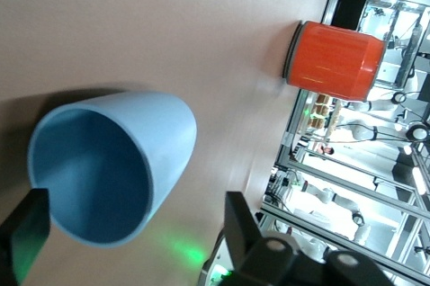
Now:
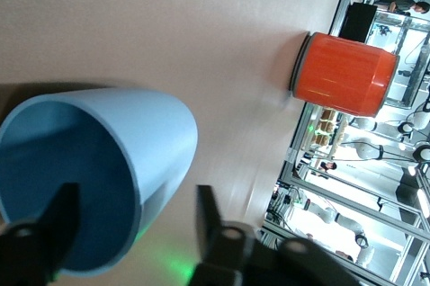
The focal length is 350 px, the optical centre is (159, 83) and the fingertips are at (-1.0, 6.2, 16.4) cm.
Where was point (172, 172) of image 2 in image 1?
[177, 162]
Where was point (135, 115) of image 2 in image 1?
[146, 117]
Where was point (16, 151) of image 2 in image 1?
[46, 150]
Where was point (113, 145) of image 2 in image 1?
[130, 144]
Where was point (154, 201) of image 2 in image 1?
[163, 187]
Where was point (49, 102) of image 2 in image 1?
[73, 109]
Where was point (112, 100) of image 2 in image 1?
[126, 104]
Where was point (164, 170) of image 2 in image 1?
[171, 161]
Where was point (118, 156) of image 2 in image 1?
[133, 153]
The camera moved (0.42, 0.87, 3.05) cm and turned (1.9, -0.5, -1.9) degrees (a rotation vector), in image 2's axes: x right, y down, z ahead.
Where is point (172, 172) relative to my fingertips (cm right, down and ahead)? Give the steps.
Same point in image 1: (177, 162)
Lens distortion: small
Without the rotation = (177, 162) rotated by (-1.9, 0.5, 1.9) degrees = (177, 175)
Parallax in x = 177 - 172 = 5 px, too small to triangulate
Depth by eye: about 17.3 cm
Right of the camera = (x - centre x) * depth / focal length = (172 - 159) * 17.3 / 350 = 0.6 cm
Down from the camera = (y - centre y) * depth / focal length = (172 - 83) * 17.3 / 350 = 4.4 cm
From the fingertips = (right, down, depth) - fingertips = (0.6, 4.4, 17.3) - (-1.0, 6.2, 16.4) = (1.6, -1.8, 0.9) cm
If I closed now, would that point be between the fingertips? maybe
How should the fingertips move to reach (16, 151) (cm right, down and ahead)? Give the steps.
Same point in image 1: (46, 150)
Lens distortion: small
Without the rotation = (46, 150) rotated by (-1.9, 0.5, 1.9) degrees = (46, 158)
Parallax in x = 46 - 16 = 30 px
Pixels from centre = 46 - 159 = -113 px
Depth = (focal length * move right - pixels from centre * move ahead) / parallax = (350 * 0.42 - (-113) * 3.05) / 30 = (147 - (-344.65)) / 30 = 491.65 / 30 = 16.4 cm
Right of the camera = (x - centre x) * depth / focal length = (16 - 159) * 16.4 / 350 = -6.7 cm
Down from the camera = (y - centre y) * depth / focal length = (151 - 83) * 16.4 / 350 = 3.2 cm
From the fingertips = (right, down, depth) - fingertips = (-6.7, 3.2, 16.4) - (-1.0, 6.2, 16.4) = (-5.7, -3.0, 0.0) cm
If I closed now, would that point be between the fingertips? no
